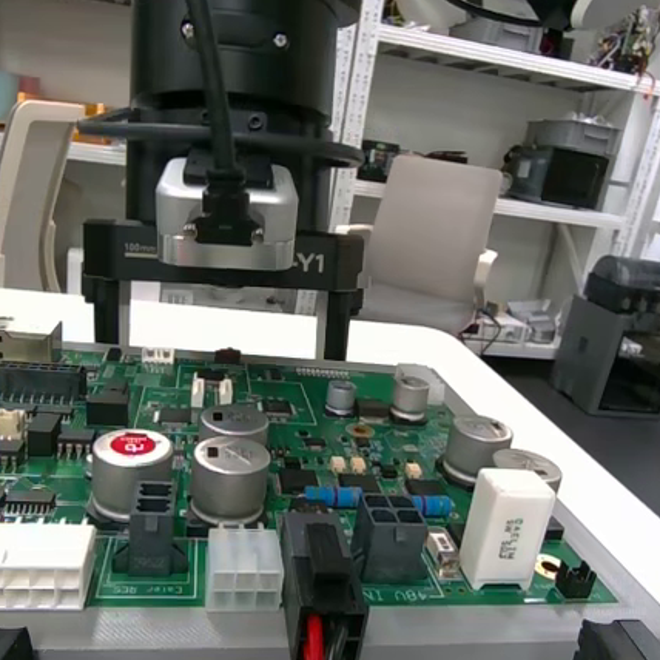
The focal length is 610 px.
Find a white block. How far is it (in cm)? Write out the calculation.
Pixel: (508, 526)
Opposite edges: (492, 586), (521, 469)
Span in pixels = √((521 − 492)² + (586 − 469)²) = 121 px
True span ≈ 2.6 cm
Distance from the camera = focal length × true span ÷ span in pixels = 610 × 2.6 ÷ 121 = 13.1 cm
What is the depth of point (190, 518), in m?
0.137
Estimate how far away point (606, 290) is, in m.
2.742
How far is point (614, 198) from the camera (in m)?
2.822
